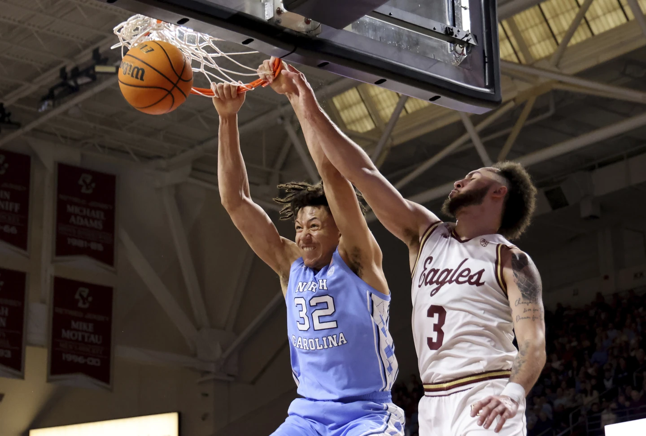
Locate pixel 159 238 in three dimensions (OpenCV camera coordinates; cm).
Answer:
(-341, 42, 1814)

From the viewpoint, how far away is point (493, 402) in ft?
11.3

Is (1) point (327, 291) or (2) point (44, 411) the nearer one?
(1) point (327, 291)

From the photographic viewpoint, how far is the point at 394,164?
18.9m

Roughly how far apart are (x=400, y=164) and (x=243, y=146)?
3.43 metres

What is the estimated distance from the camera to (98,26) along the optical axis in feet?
46.4

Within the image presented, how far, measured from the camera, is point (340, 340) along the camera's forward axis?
425 cm

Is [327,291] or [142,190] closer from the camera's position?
[327,291]

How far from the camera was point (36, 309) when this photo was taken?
632 inches

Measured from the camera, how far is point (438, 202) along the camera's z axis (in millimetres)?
20078

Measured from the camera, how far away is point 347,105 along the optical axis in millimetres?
17312

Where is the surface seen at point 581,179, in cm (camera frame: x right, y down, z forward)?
(535, -81, 1794)

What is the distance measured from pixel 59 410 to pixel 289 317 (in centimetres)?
1345

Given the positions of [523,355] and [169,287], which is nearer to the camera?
[523,355]

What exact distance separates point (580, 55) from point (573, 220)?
612 centimetres

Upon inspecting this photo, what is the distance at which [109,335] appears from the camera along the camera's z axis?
1650 cm

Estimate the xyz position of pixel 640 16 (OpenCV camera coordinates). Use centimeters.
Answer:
(412, -262, 1125)

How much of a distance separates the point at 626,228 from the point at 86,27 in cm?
1265

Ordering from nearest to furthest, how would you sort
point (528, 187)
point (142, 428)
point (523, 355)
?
point (523, 355) < point (528, 187) < point (142, 428)

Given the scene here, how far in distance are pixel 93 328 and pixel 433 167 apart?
7804 millimetres

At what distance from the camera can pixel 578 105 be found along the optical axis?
16125mm

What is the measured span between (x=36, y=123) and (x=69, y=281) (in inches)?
120

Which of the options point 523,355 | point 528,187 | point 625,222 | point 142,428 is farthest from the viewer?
point 625,222
